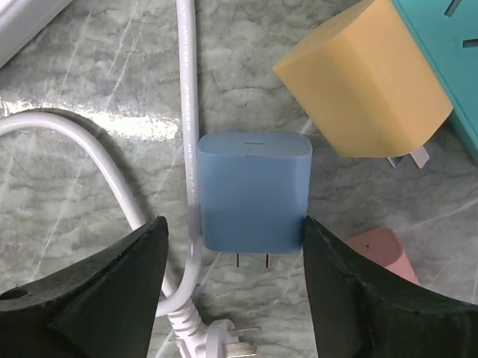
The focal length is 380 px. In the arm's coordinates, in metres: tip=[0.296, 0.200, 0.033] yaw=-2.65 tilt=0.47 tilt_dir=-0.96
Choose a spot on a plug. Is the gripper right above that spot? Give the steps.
Plug: at (213, 349)
Going straight down, the gripper lands at: (233, 227)
Offset right in the picture ~ -0.011 m
Offset up in the picture ~ -0.065 m
Picture right, in the arm's axes = (cos(yaw), sin(yaw)) = (cos(-2.65), sin(-2.65)) = (-0.882, -0.472)
Picture up, in the arm's axes = (-sin(yaw), cos(yaw)) = (0.472, -0.882)
Move = offset right * picture right + offset up * picture up = -0.011 * (-0.882, -0.472) + (-0.065) * (0.472, -0.882) = (-0.021, 0.063) m
Goal = tip + move = (0.296, 0.200) + (-0.021, 0.063) = (0.275, 0.263) m
Length of the move = sqrt((-0.021)**2 + 0.063**2) = 0.066 m
Lined up (within 0.02 m)? 0.066 >= 0.02, so no
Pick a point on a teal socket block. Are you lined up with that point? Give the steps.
Teal socket block: at (253, 173)
Going straight down, the gripper lands at: (233, 227)
Offset right in the picture ~ 0.008 m
Offset up in the picture ~ 0.025 m
Picture right, in the arm's axes = (cos(yaw), sin(yaw)) = (cos(-2.65), sin(-2.65)) = (-0.882, -0.472)
Picture up, in the arm's axes = (-sin(yaw), cos(yaw)) = (0.472, -0.882)
Move = offset right * picture right + offset up * picture up = 0.008 * (-0.882, -0.472) + 0.025 * (0.472, -0.882) = (0.005, -0.026) m
Goal = tip + move = (0.296, 0.200) + (0.005, -0.026) = (0.301, 0.174) m
Length of the move = sqrt(0.005**2 + (-0.026)**2) = 0.026 m
Lined up (within 0.02 m)? 0.026 >= 0.02, so no
